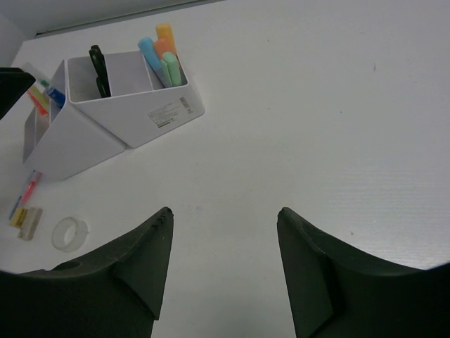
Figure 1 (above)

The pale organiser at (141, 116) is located 12.1 in from the end effector's fingertips.
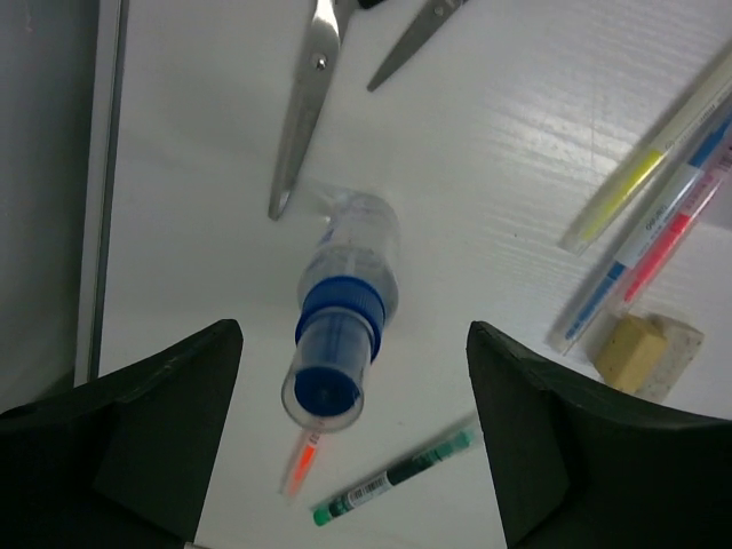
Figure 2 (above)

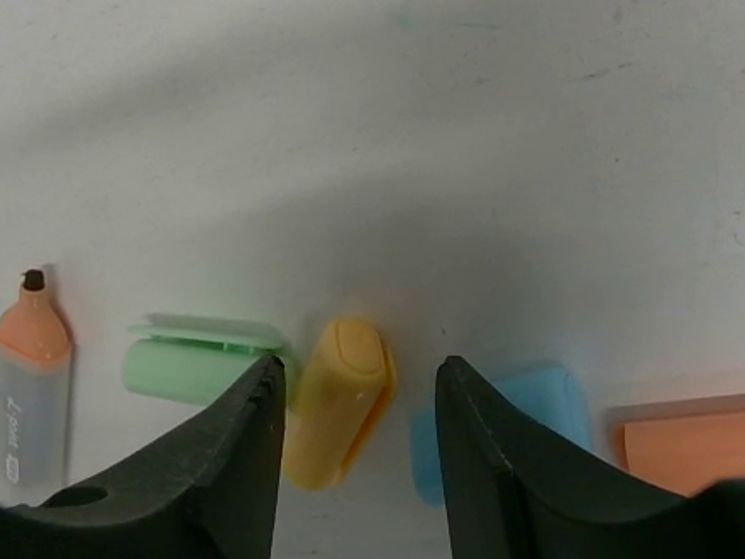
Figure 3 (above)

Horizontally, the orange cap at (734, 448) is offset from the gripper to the right.
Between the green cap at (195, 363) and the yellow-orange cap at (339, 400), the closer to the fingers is the yellow-orange cap.
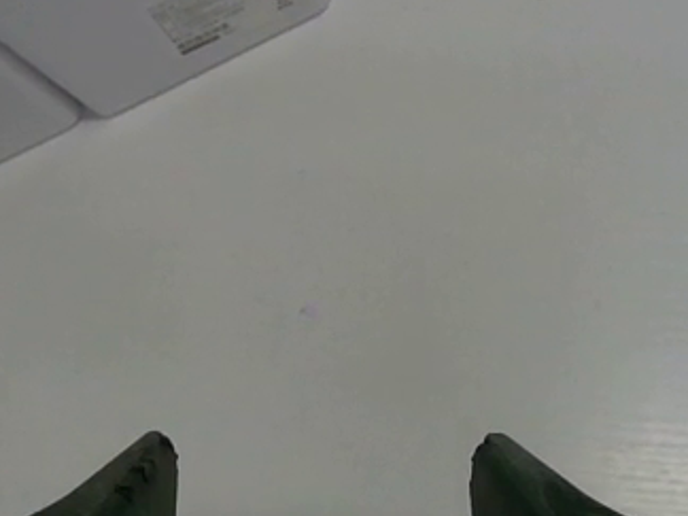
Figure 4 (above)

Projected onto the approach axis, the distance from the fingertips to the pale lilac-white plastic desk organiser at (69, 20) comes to 10.8 in.
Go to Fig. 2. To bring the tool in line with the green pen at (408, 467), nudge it right.
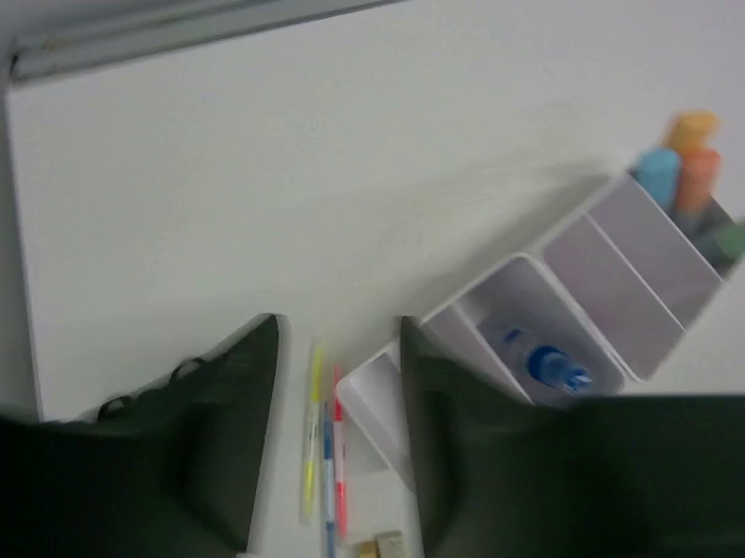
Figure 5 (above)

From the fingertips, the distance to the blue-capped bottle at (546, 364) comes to 7.0 in.
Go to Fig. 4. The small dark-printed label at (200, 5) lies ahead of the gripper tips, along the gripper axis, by 11.6 in.
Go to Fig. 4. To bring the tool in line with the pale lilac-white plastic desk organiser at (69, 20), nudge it left.
